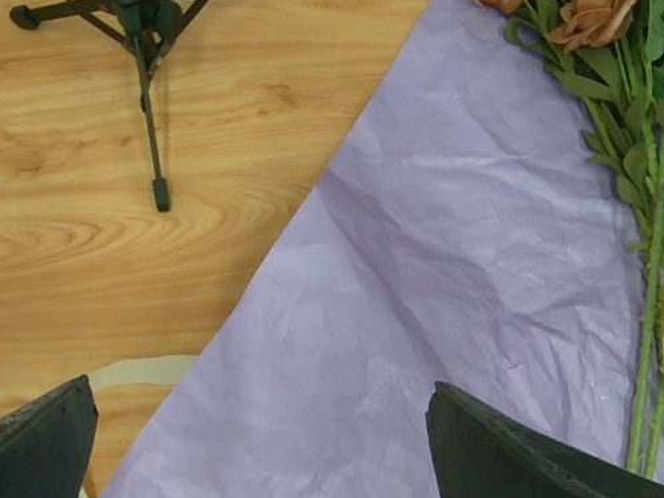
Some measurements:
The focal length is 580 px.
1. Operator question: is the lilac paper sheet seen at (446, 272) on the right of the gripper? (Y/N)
Y
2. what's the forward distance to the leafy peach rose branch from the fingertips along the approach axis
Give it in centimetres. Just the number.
25.8
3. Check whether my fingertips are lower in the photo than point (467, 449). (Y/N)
N
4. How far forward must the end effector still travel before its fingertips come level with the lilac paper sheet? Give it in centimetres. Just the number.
17.0
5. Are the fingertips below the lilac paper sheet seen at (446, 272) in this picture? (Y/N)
Y
